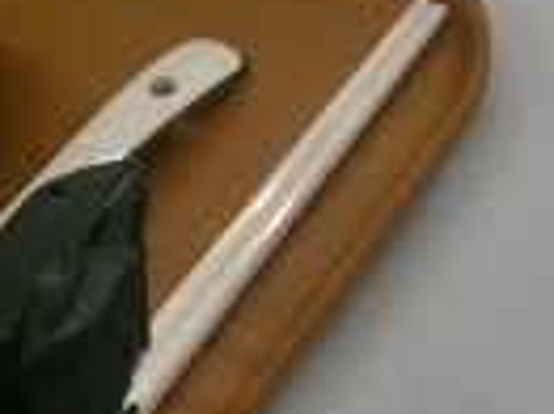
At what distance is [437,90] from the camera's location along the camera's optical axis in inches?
7.64

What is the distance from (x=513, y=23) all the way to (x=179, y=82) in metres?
0.08

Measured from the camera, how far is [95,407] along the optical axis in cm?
8.2

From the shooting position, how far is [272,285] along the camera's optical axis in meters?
0.18

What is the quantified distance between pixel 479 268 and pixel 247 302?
0.05m

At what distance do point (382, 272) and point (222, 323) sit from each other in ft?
0.11

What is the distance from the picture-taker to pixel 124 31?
22.9cm

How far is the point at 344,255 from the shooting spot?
182 mm

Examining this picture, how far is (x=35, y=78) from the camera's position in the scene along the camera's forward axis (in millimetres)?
229

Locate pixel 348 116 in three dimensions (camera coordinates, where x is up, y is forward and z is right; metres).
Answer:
(0.019, 0.193, 0.016)

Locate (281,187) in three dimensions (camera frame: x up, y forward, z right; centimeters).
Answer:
(0.4, 18.9, 0.1)

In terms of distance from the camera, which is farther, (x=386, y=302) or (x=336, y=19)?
(x=336, y=19)

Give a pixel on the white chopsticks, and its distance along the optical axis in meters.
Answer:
(293,192), 0.188 meters

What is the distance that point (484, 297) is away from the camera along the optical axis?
0.571 feet

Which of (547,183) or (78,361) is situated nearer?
(78,361)

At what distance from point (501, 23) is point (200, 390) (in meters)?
0.10

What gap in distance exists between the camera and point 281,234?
7.30 inches

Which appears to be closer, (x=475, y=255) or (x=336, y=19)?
(x=475, y=255)
